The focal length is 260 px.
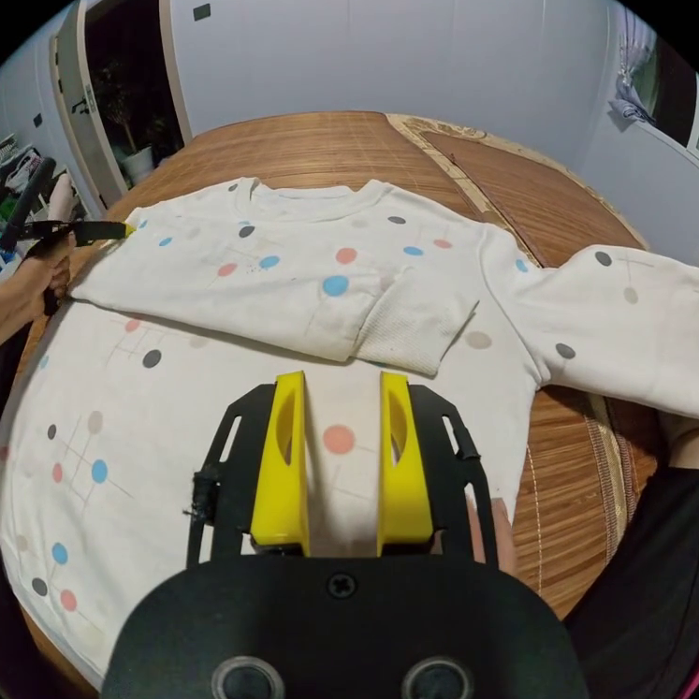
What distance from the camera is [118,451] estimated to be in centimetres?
14.6

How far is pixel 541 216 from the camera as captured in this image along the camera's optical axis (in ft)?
1.285

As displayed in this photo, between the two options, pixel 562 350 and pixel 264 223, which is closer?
pixel 562 350

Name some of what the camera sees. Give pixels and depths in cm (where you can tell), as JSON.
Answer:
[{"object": "dark doorway", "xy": [126, 72]}, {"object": "shirt", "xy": [271, 353], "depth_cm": 19.8}, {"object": "woven bamboo mat", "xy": [318, 142]}]

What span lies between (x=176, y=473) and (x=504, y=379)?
0.248m

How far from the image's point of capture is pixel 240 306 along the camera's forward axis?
0.706 ft

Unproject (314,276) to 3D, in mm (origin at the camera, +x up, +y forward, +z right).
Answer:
(67, 237, -31)

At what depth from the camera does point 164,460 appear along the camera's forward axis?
0.479 feet

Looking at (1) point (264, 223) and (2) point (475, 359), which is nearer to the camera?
(2) point (475, 359)

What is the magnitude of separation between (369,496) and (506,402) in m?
0.118

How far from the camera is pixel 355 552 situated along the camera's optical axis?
12.0 cm

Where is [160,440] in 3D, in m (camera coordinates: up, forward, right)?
(-0.062, 0.155, -0.140)

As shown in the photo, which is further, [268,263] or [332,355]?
[268,263]

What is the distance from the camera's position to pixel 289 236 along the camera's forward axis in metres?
0.290

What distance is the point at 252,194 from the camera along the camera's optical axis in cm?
37.1

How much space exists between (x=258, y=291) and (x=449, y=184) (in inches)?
16.09

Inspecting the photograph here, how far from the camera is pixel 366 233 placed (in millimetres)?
294

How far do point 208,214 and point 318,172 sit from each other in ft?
0.694
